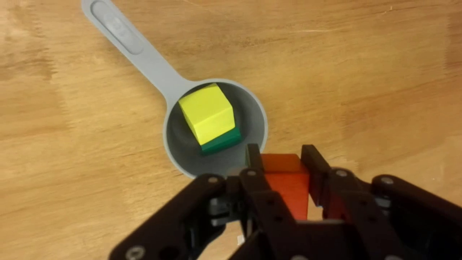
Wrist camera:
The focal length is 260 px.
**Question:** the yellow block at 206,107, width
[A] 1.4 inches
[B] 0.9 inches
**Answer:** A

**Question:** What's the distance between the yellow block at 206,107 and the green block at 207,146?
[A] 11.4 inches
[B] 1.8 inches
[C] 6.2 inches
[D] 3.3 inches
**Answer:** B

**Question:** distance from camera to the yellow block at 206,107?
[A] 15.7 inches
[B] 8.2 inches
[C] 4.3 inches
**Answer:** B

